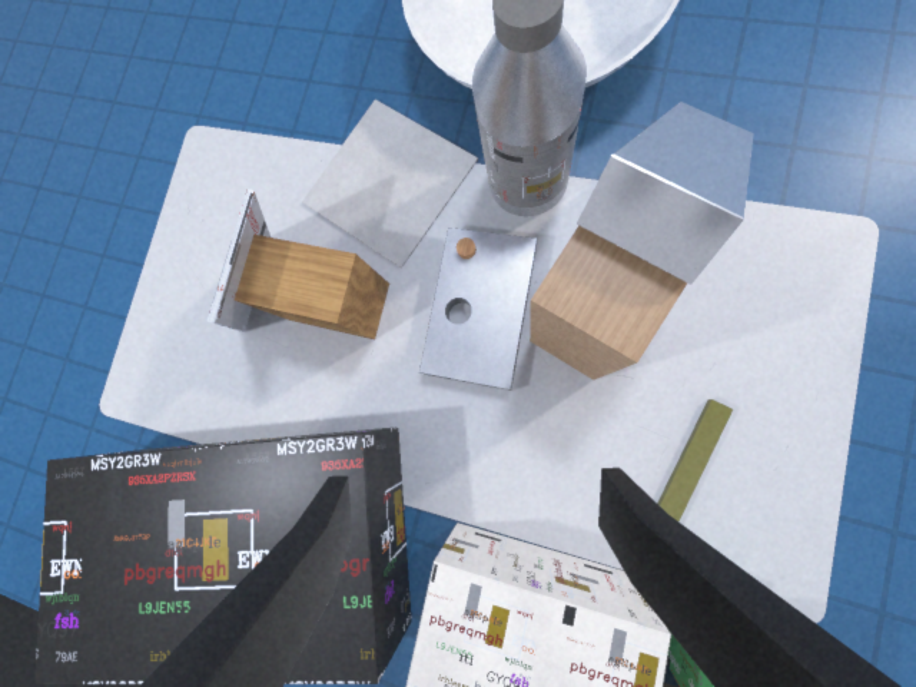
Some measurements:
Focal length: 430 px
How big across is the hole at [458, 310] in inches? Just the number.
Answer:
0.8
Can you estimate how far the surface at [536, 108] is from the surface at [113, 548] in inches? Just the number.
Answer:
13.7
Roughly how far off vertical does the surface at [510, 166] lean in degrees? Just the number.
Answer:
0
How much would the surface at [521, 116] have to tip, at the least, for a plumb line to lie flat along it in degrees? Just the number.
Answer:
29
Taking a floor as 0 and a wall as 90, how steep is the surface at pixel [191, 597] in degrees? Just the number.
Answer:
0
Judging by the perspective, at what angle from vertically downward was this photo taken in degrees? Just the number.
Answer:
12
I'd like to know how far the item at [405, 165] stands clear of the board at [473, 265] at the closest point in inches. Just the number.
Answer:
0.7
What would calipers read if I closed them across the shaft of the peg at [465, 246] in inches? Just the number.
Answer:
0.5
